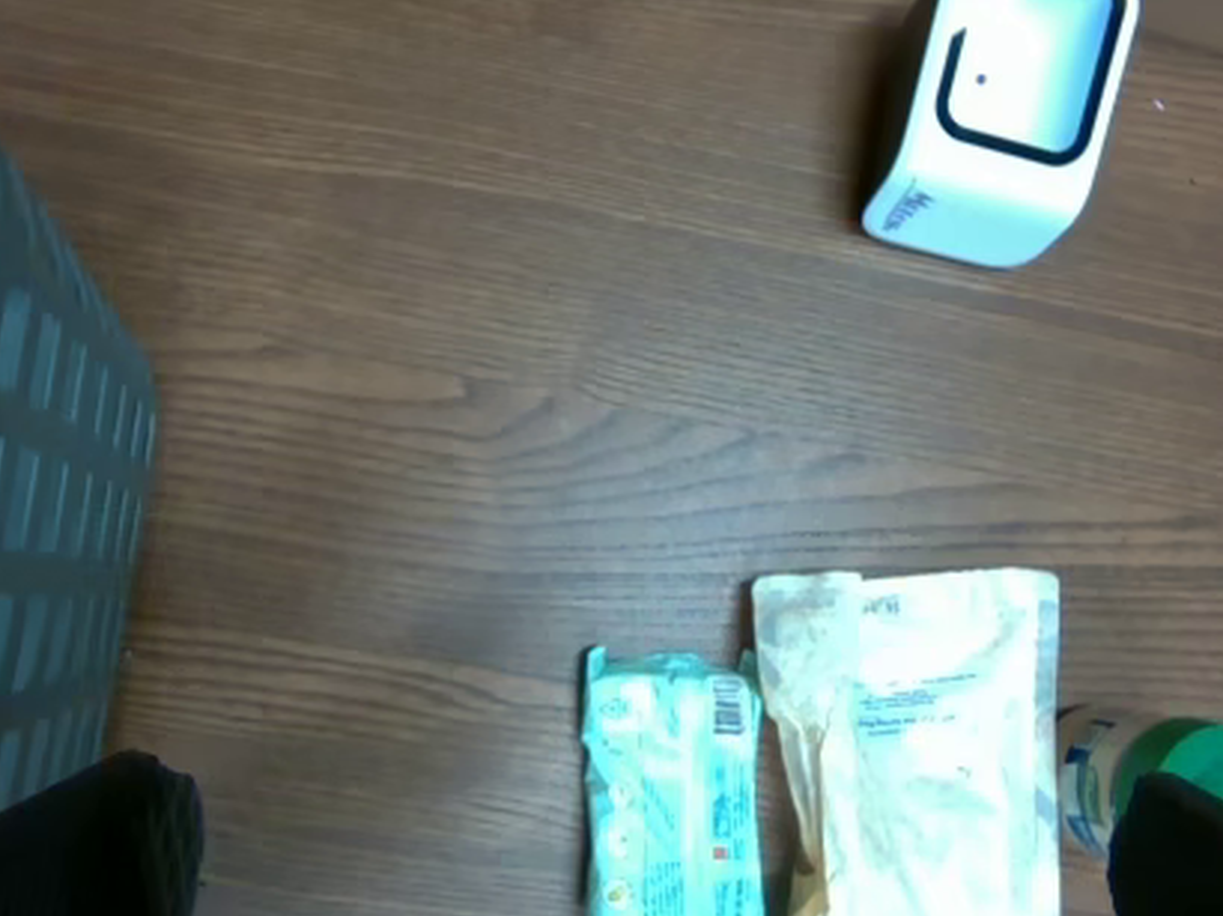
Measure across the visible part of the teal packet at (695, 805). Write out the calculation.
Actual size ≈ 6.7 cm
Edges: (589, 805), (753, 805)
Apparent size = 753 − 589 = 164 px
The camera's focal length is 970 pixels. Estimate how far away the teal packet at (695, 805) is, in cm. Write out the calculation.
Distance = focal length × actual size ÷ apparent size = 970 × 6.7 ÷ 164 = 39.6 cm
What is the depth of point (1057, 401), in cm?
47.8
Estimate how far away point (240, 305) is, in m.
0.419
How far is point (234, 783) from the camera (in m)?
0.391
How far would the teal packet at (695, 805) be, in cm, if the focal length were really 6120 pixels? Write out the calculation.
Distance = focal length × actual size ÷ apparent size = 6120 × 6.7 ÷ 164 = 250.0 cm
